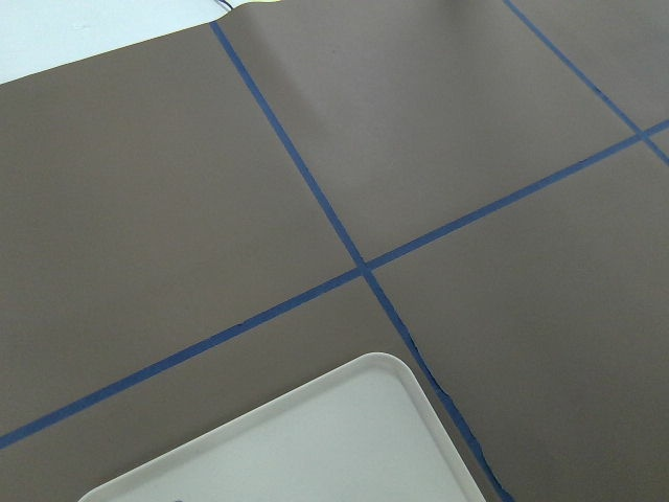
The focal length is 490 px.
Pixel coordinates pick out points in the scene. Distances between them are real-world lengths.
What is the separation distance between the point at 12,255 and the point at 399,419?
40.2 centimetres

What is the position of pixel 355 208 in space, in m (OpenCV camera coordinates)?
(0.022, -0.049, 0.523)

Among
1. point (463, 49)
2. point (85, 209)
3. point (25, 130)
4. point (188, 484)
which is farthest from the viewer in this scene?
point (463, 49)

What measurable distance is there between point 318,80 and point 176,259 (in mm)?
285

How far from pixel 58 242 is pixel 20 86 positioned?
22.3 centimetres

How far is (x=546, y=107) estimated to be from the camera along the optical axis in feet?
1.990

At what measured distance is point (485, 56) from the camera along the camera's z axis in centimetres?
63.9

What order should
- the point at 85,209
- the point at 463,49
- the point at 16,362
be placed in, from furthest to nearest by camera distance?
the point at 463,49 > the point at 85,209 > the point at 16,362

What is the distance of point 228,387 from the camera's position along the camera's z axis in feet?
1.417

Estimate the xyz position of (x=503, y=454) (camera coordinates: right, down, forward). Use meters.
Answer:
(0.146, 0.174, 0.422)

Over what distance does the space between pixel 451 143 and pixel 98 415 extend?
45.8 centimetres

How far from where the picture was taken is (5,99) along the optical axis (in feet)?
1.823

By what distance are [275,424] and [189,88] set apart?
15.75 inches

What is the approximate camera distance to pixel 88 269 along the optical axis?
0.472m

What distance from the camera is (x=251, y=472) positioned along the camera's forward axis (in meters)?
0.402

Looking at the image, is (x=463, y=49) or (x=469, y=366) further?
(x=463, y=49)

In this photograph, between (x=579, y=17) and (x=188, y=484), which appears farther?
(x=579, y=17)

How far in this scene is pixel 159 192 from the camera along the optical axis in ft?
1.689

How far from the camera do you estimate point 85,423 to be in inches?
16.18

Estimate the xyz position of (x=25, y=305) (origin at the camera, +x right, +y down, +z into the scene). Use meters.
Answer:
(-0.289, 0.049, 0.452)

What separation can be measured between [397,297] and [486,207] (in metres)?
0.151

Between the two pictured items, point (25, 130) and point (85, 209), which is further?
point (25, 130)

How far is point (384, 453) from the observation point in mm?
415
